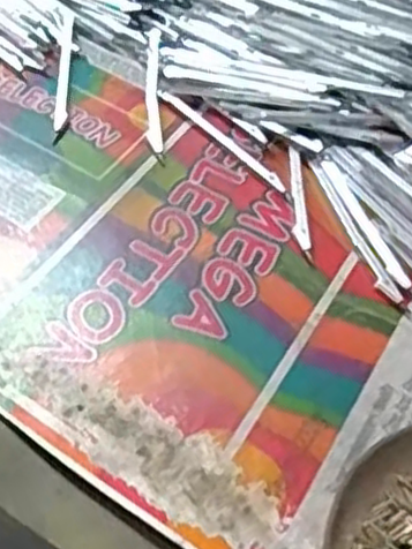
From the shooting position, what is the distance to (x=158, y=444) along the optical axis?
1.000 ft

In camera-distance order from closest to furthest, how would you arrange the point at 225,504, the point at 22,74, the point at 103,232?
the point at 225,504 < the point at 103,232 < the point at 22,74

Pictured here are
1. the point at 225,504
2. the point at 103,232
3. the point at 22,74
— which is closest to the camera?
the point at 225,504

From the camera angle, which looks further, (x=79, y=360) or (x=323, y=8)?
(x=323, y=8)

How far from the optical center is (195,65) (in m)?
0.427

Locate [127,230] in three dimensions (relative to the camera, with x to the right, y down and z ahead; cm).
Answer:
(-3.5, -2.0, 36.5)

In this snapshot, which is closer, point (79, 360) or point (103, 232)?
point (79, 360)

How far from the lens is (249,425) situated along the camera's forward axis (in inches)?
12.47

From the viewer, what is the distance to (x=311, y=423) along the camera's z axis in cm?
32.1

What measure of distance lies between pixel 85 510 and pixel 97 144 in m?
0.181

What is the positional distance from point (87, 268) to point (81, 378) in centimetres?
5.5

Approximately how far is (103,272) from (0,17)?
0.180 m

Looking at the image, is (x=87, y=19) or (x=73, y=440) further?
(x=87, y=19)

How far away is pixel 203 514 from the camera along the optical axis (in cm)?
29.1

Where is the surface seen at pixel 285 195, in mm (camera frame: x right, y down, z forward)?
(37, -38, 387)

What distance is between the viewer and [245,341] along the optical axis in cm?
34.0

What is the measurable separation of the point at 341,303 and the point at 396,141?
10.0cm

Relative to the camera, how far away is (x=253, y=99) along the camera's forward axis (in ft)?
1.350

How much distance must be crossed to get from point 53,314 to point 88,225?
0.172 ft

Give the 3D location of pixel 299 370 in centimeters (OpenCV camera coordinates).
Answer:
(3.6, 3.7, 33.5)

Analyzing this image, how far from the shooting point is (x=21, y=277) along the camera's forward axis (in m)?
0.341

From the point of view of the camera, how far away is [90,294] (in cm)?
34.1

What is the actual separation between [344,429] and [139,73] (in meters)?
0.217
